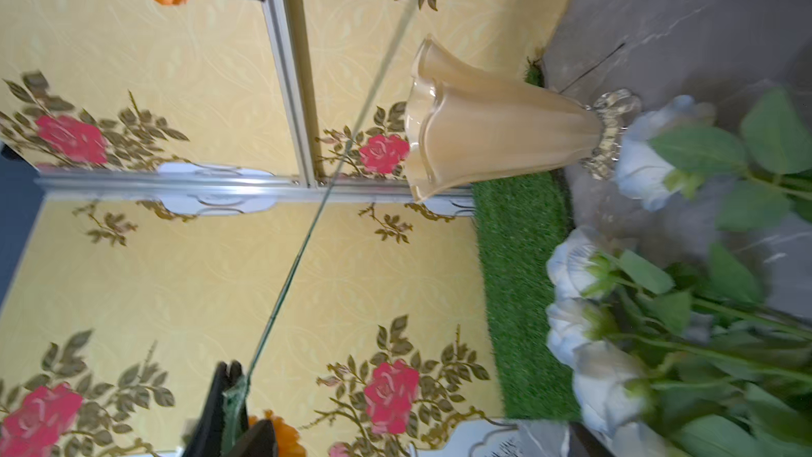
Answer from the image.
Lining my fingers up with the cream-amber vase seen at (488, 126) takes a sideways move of 6.7cm to the right.
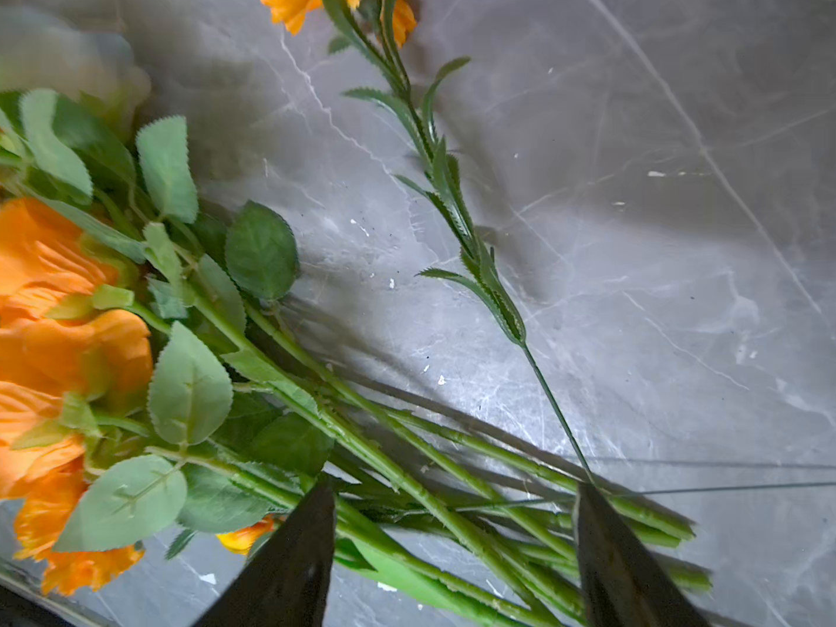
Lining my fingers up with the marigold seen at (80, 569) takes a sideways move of 17.3cm to the left.
